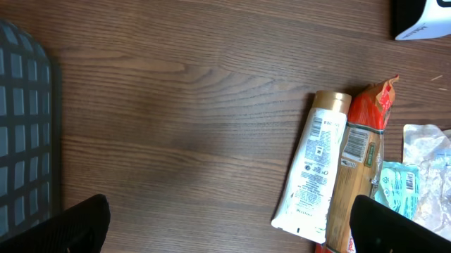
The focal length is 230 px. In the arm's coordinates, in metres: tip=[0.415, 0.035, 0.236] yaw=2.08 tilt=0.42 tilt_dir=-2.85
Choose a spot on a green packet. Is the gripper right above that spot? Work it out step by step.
Green packet: pixel (397, 194)
Spot straight below the gripper: (209, 142)
Gap right in the image ≈ 0.274 m
Gap up in the image ≈ -0.073 m
Image right, in the arm's axes = (cos(yaw), sin(yaw)) = (cos(2.08), sin(2.08)) = (-0.487, 0.873)
Image up, in the arm's axes = (-sin(yaw), cos(yaw)) = (-0.873, -0.487)
Move = gap right · image right + gap up · image up = 0.274 · (-0.487, 0.873) + (-0.073) · (-0.873, -0.487) = (-0.070, 0.275) m
New position = tip + move = (0.415, 0.035) + (-0.070, 0.275) = (0.345, 0.310) m
Distance to move = √((-0.070)² + 0.275²) = 0.284 m
Lined up (within 0.02 m)? 0.284 ≥ 0.02, so no
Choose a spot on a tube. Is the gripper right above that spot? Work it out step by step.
Tube: pixel (303, 209)
Spot straight below the gripper: (209, 142)
Gap right in the image ≈ 0.132 m
Gap up in the image ≈ -0.092 m
Image right, in the arm's axes = (cos(yaw), sin(yaw)) = (cos(2.08), sin(2.08)) = (-0.487, 0.873)
Image up, in the arm's axes = (-sin(yaw), cos(yaw)) = (-0.873, -0.487)
Move = gap right · image right + gap up · image up = 0.132 · (-0.487, 0.873) + (-0.092) · (-0.873, -0.487) = (0.016, 0.160) m
New position = tip + move = (0.415, 0.035) + (0.016, 0.160) = (0.431, 0.195) m
Distance to move = √(0.016² + 0.160²) = 0.161 m
Lined up (within 0.02 m)? 0.161 ≥ 0.02, so no
